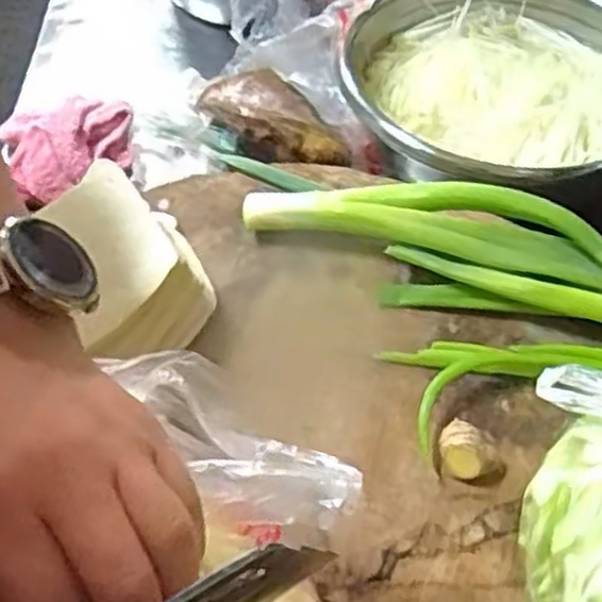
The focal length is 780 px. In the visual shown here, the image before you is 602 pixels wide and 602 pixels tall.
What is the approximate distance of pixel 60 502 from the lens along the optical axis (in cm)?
24.4

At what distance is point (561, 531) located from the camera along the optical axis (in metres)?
0.306

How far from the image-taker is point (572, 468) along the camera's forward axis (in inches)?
12.81

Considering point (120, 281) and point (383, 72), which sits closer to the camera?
point (120, 281)

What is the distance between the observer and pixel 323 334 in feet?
1.415

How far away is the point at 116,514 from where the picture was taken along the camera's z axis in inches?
9.72

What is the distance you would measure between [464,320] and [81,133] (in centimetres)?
34.8

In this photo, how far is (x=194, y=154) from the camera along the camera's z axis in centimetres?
57.3

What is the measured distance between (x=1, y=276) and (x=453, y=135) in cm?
39.8

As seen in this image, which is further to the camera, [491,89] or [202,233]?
[491,89]

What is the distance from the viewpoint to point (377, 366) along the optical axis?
418mm

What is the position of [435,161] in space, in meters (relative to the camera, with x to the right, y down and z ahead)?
(0.093, -0.097, 0.528)

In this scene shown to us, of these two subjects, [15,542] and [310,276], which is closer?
[15,542]

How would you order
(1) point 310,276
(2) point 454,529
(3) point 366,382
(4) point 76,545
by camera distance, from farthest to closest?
1. (1) point 310,276
2. (3) point 366,382
3. (2) point 454,529
4. (4) point 76,545

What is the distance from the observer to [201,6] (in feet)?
2.596

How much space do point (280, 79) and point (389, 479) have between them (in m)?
0.359

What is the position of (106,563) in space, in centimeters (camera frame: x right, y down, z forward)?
(-5.4, 7.4, 23.9)

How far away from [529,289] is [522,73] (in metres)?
0.296

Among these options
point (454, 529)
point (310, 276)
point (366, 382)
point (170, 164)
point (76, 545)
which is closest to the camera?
point (76, 545)

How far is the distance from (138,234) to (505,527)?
22.6cm

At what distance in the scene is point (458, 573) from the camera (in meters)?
0.351

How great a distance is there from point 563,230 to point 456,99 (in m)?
0.221

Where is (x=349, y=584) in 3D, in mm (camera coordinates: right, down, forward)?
(23, 124, 353)
